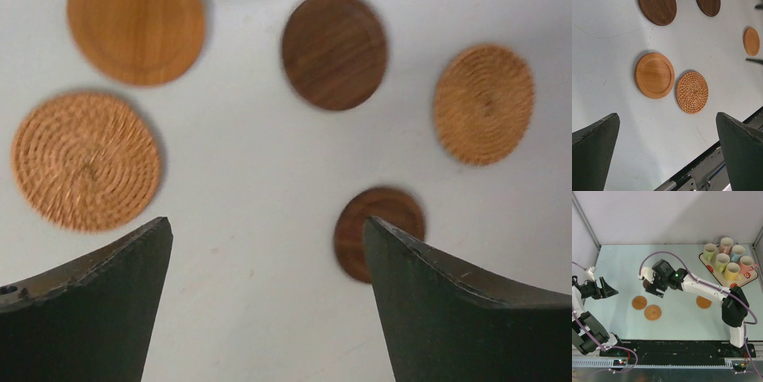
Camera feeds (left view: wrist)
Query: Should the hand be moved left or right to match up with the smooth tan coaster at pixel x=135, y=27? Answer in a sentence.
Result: Relative to the gripper, the smooth tan coaster at pixel x=135, y=27 is on the left.
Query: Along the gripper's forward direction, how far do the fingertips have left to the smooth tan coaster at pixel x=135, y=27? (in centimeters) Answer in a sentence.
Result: In the gripper's forward direction, the gap from the tips to the smooth tan coaster at pixel x=135, y=27 measures 15.5 cm.
